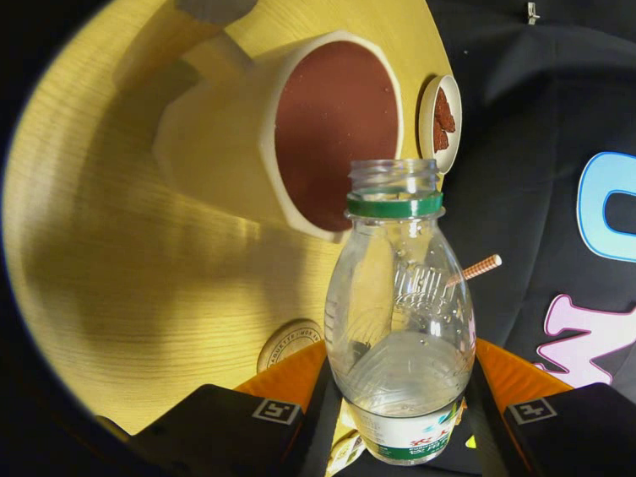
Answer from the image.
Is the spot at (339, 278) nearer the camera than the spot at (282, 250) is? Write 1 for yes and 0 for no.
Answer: 1
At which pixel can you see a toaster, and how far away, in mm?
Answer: not found
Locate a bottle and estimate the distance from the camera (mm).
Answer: (401, 317), 85 millimetres
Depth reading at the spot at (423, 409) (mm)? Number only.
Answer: 85
